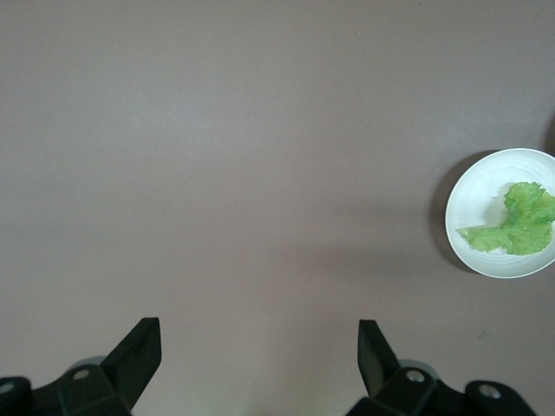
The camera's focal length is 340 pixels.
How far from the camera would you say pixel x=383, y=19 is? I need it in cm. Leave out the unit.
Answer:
55.3
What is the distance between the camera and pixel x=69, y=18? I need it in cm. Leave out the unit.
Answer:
56.6
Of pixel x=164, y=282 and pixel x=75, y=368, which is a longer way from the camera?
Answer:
pixel x=164, y=282
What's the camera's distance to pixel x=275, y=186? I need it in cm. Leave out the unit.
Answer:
59.8
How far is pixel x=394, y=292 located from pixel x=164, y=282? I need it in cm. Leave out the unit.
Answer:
42.9
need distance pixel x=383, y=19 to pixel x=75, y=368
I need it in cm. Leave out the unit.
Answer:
62.6
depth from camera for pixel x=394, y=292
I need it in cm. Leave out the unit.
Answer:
62.0
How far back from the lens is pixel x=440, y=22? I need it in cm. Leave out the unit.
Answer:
55.1
